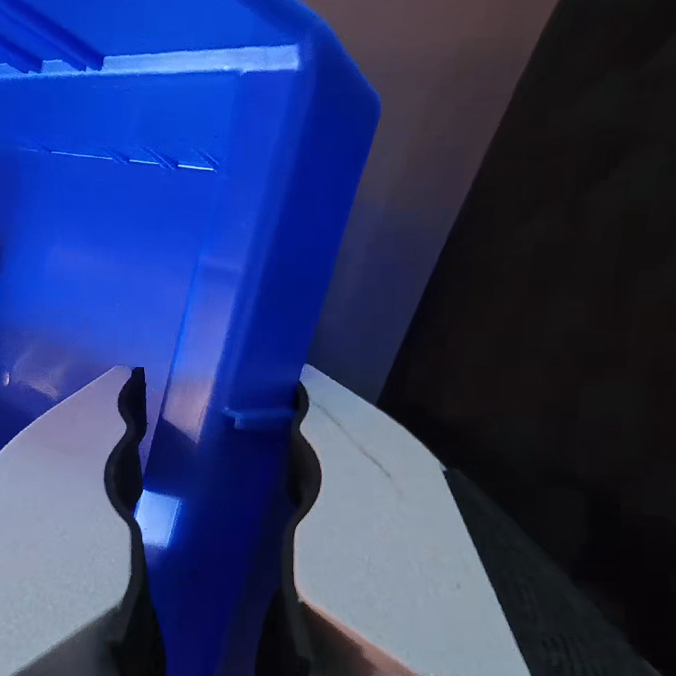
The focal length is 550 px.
Check whether the distance from the camera to the spot at (396, 521) exceeds 100 millimeters.
No.

depth from camera for the spot at (184, 443)
Give it in mm.
101 millimeters.

Estimate the real-world distance between the spot at (121, 58) and the spot at (541, 255). Give it in mm.
94 millimeters.

In this image, is the spot at (121, 58) over 60 millimeters away from the camera?
Yes.

Tell me which of the spot at (517, 192) and the spot at (379, 134) sits nearer to the lens.
The spot at (517, 192).

